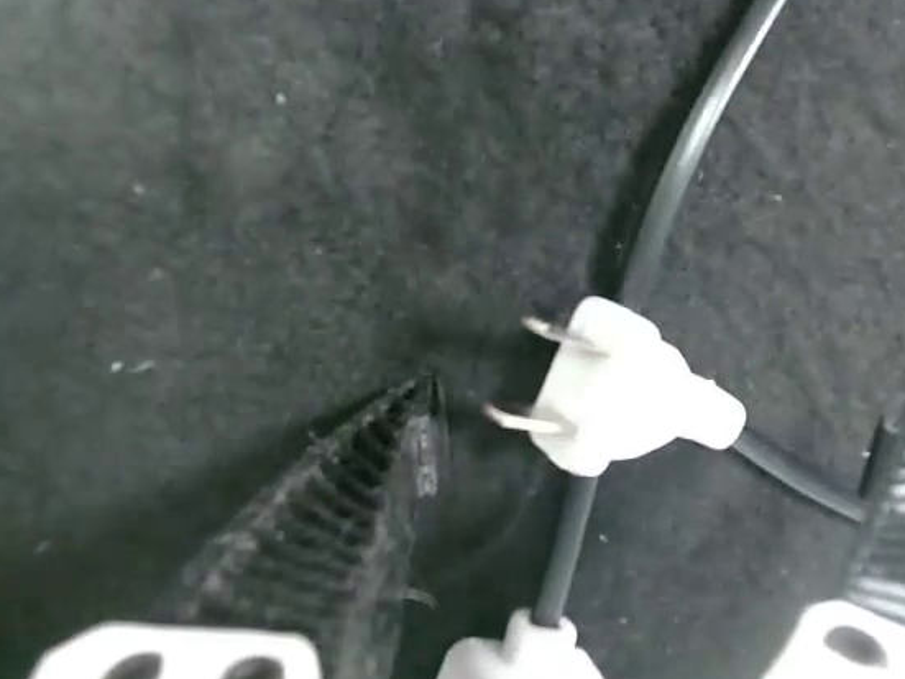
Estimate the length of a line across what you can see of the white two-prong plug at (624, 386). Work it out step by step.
Real size ≈ 2.5 cm
Endpoints: (566, 470), (661, 336)
Size in the image = √((661 − 566)² + (470 − 336)²) = 164 px
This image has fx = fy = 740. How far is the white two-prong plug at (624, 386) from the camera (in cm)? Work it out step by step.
Depth = focal length × real size / size in the image = 740 × 2.5 / 164 = 11.3 cm
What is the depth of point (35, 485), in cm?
10.4
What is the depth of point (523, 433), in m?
0.12
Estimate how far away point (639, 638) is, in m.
0.14
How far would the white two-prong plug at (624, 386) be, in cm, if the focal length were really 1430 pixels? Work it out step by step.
Depth = focal length × real size / size in the image = 1430 × 2.5 / 164 = 21.8 cm
